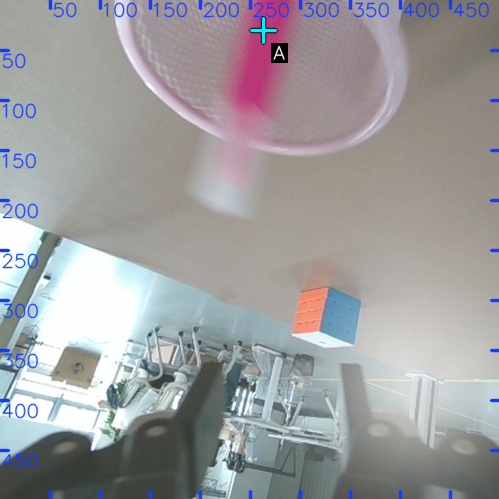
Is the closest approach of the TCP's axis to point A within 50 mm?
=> no
